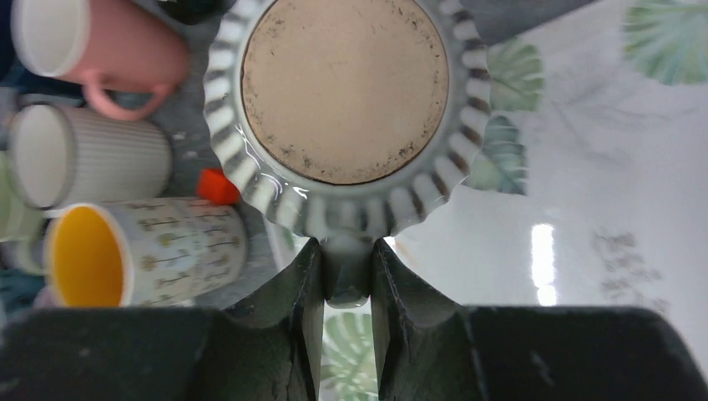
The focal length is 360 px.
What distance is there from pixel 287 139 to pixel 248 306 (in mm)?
48

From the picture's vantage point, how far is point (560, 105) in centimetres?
22.6

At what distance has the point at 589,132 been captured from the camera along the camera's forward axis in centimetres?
22.0

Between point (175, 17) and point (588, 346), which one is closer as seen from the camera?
point (588, 346)

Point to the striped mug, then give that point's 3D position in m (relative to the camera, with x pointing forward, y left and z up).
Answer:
[345,91], at (0.103, 0.002, 0.032)

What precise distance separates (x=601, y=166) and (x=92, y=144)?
36.9 centimetres

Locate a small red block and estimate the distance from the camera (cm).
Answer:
(216, 185), 31.2 cm

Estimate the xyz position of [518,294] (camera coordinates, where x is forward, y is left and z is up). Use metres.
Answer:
(0.240, -0.111, -0.062)

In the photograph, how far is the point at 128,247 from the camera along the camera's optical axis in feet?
0.739

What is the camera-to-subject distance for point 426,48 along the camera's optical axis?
0.104 metres

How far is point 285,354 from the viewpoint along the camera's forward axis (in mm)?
67

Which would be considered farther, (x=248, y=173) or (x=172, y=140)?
(x=172, y=140)

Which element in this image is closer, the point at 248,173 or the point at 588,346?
the point at 588,346

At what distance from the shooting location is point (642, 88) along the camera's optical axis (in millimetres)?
209

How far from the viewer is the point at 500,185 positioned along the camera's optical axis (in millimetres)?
241

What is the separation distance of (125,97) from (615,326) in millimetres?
460

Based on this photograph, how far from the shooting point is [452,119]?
0.107 metres

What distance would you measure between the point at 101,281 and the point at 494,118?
314mm

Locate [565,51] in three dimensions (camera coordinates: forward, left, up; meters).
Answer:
(0.224, -0.133, 0.094)
